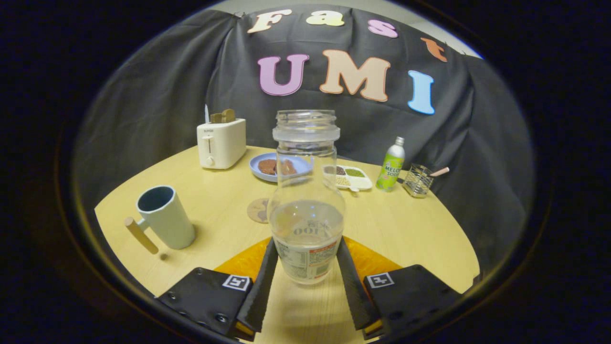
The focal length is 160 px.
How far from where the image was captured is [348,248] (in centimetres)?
11.9

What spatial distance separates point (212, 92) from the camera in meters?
0.712

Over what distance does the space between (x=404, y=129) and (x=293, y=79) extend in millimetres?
617

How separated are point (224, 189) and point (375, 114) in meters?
0.720

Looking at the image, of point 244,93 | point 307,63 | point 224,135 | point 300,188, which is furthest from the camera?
point 244,93

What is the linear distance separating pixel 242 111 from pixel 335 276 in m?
0.932

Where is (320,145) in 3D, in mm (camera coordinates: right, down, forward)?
(7, -21, 86)

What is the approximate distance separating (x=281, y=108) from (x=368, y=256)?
2.645 feet

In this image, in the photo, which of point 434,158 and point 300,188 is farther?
point 434,158

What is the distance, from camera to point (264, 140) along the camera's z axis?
831mm

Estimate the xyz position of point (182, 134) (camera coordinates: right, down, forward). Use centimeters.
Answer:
(-76.8, -30.3, 69.0)

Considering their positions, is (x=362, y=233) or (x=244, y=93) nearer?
(x=362, y=233)

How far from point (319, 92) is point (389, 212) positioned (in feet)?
2.173

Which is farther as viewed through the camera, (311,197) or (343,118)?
(343,118)

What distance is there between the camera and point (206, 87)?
26.36 inches

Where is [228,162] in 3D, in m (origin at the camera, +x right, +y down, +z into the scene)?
(-0.266, -0.061, 0.478)

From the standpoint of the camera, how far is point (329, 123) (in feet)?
0.283

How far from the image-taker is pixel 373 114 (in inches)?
25.27

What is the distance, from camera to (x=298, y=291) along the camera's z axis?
0.568ft

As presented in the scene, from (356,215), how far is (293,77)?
754 mm

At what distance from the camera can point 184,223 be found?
0.192m

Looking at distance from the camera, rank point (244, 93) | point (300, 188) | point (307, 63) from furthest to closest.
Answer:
point (244, 93) > point (307, 63) > point (300, 188)

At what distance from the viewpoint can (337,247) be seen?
122mm
